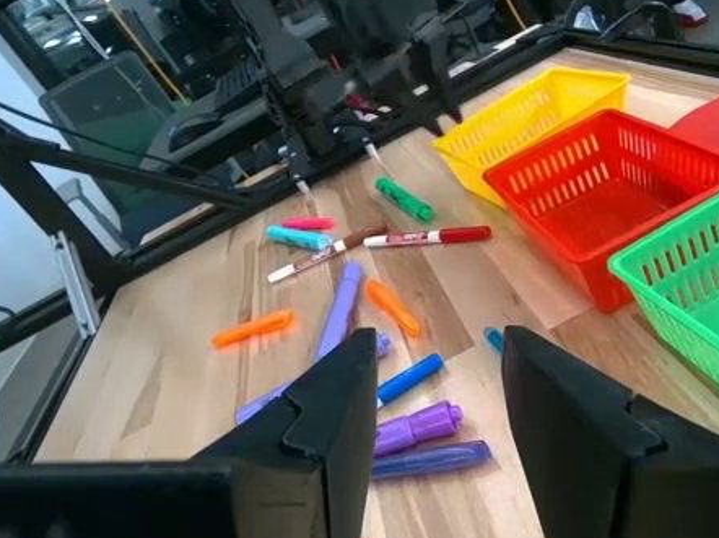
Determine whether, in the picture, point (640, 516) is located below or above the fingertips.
below

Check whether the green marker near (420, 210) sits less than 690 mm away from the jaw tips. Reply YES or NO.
YES

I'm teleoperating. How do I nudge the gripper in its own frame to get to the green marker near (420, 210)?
right by 13 mm, then down by 85 mm, then forward by 407 mm

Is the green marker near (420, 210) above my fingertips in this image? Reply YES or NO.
YES

